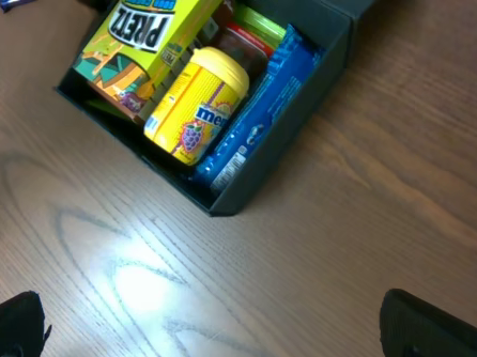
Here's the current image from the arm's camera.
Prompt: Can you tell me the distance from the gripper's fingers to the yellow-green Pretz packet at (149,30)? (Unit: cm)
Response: 26.7 cm.

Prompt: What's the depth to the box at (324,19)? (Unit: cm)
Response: 27.4 cm.

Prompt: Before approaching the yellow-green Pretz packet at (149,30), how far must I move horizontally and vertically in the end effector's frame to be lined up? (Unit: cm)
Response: Left: 5.1 cm, up: 7.3 cm.

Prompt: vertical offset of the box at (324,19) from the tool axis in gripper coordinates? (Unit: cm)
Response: Up: 8.1 cm.

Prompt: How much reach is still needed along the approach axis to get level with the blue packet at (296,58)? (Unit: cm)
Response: 25.0 cm.

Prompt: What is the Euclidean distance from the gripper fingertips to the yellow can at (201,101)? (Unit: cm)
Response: 21.5 cm.

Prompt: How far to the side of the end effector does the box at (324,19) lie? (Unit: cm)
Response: Right: 9.2 cm.

